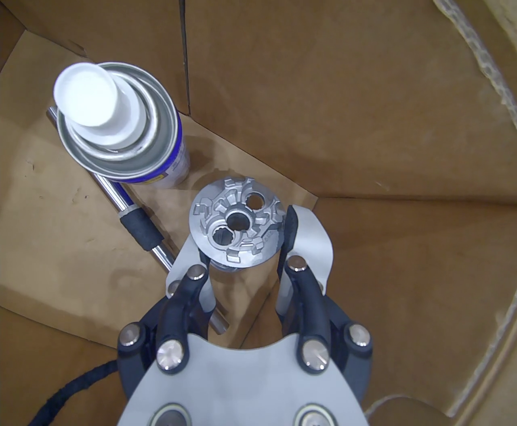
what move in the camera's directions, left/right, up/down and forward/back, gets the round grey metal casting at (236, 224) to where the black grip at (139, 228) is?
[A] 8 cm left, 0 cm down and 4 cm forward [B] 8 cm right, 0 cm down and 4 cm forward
A

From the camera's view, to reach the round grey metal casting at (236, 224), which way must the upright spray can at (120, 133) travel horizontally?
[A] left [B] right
B

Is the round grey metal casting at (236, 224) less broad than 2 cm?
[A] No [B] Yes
A

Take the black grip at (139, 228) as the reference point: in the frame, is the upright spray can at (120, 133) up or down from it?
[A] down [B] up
B

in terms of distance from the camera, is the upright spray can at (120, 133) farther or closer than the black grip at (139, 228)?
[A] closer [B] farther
A

